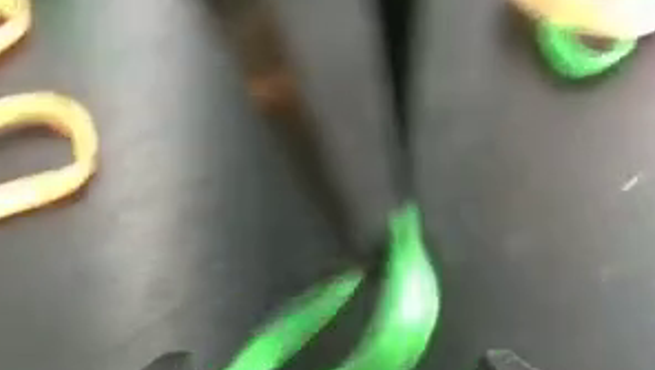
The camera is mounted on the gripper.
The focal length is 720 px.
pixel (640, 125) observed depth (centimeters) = 23.1
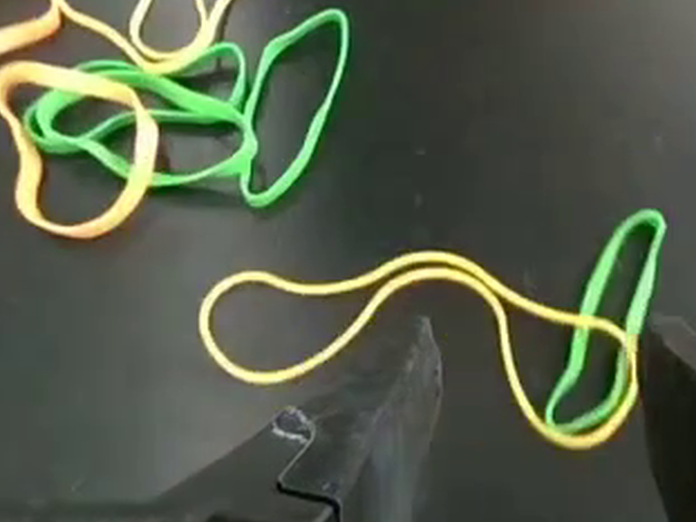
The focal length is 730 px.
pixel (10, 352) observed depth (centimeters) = 22.7
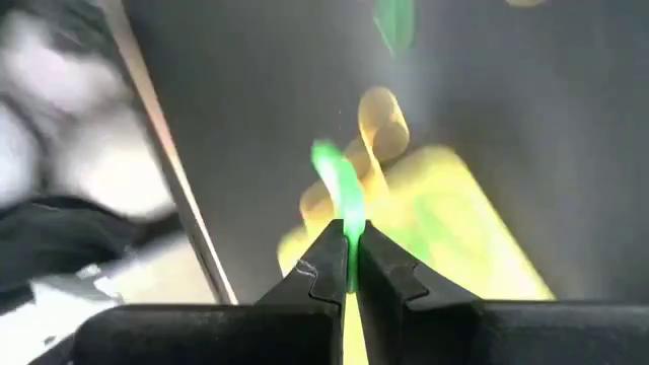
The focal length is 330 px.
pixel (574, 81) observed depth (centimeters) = 18.6
